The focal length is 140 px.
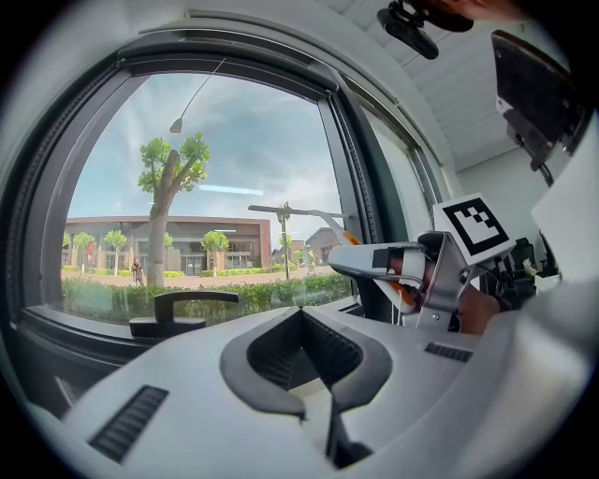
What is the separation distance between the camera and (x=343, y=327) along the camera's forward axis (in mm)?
71

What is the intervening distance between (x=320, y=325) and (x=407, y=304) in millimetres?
97

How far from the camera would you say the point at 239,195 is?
0.275 metres

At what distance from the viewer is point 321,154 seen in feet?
1.325

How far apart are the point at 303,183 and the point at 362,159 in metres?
0.175

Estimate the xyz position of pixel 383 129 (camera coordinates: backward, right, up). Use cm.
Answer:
(-113.9, 87.7, 114.5)

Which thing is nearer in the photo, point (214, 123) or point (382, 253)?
point (382, 253)

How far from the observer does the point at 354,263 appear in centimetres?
14.2

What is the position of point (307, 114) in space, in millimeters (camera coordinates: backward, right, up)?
(-416, 29, 449)

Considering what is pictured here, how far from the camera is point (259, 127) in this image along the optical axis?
32.4cm

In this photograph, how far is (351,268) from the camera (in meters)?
0.143

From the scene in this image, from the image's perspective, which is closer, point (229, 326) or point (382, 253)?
point (229, 326)

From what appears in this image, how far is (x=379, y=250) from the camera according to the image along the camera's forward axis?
126mm

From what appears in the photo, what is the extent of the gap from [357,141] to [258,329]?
475 mm

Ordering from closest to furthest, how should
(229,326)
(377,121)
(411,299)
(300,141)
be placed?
(229,326)
(411,299)
(300,141)
(377,121)

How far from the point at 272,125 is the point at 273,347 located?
0.483 metres

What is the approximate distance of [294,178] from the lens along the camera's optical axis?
1.129ft
